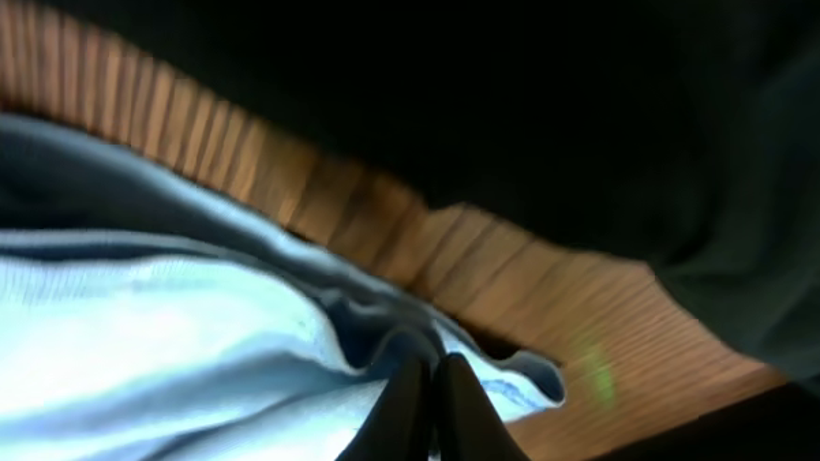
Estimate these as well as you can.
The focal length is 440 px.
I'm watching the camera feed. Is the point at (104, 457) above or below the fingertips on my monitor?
below
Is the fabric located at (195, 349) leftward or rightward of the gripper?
left
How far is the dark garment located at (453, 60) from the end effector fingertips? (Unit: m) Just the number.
0.064
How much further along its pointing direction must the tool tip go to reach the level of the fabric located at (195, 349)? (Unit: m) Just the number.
0.019
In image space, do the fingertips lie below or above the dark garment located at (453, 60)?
below
